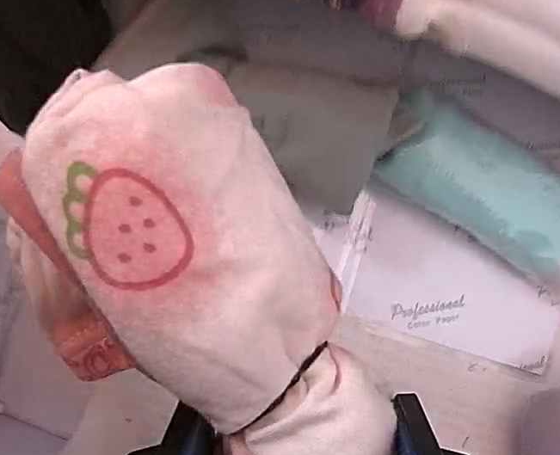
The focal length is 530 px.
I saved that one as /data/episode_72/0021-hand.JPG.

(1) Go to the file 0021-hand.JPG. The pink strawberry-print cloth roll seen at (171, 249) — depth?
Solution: 3.2 inches
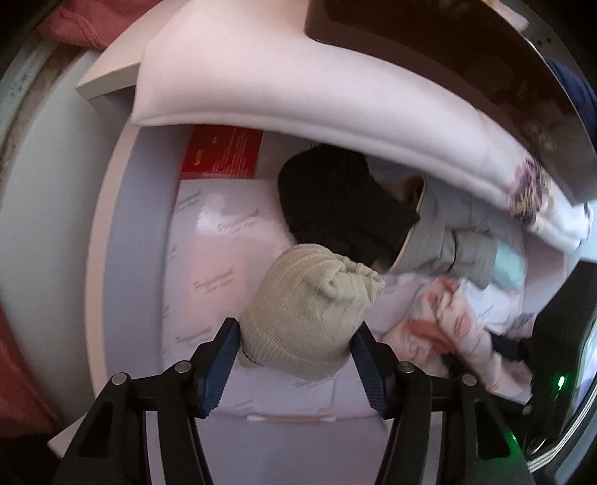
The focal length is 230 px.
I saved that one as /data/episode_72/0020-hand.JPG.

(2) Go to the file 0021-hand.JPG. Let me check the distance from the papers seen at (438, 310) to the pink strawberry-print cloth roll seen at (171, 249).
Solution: 7.0 inches
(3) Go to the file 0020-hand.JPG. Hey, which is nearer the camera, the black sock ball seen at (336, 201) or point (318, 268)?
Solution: point (318, 268)
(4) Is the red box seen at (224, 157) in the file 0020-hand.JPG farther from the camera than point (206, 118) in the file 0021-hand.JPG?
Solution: yes
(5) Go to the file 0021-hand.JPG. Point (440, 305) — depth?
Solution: 9.1 inches
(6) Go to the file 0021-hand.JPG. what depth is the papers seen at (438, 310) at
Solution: 9.1 inches
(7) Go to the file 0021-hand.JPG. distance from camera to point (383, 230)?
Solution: 9.3 inches
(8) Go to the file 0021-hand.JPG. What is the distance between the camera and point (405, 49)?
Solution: 9.6 inches
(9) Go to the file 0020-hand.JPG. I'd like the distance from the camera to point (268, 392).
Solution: 7.1 inches
